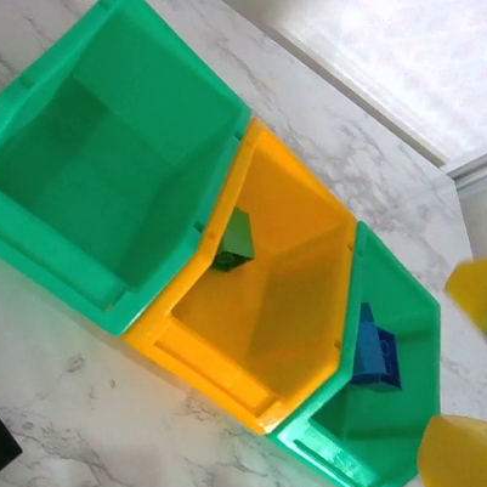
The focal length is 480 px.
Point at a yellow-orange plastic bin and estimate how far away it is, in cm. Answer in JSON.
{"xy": [253, 334], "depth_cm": 37.1}
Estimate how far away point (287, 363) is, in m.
0.321
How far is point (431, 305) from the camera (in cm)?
40.5
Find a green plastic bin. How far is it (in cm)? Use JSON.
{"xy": [88, 176], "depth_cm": 32.5}
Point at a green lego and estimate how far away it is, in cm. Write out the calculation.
Position in the image: (236, 249)
Edge pixels: (229, 270), (248, 219)
Span in the image = sqrt((248 - 229)^2 + (270 - 219)^2) = 54 px
True span ≈ 4.2 cm
Distance = focal length * true span / span in the image = 480 * 4.2 / 54 = 37.3 cm
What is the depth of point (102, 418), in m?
0.278
